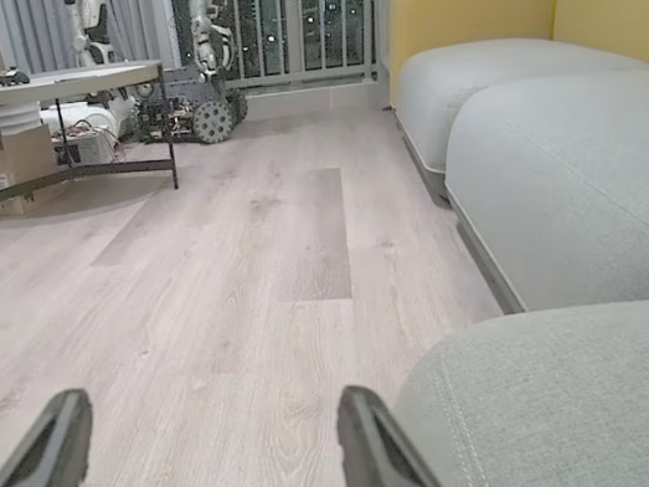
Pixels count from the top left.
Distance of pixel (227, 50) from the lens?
~3.28 m

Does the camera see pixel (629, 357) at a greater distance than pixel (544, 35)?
no

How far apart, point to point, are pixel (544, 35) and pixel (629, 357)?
~2.53 m

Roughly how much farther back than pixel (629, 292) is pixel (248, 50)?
~3.21 m

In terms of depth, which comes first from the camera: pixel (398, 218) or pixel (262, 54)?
pixel (398, 218)

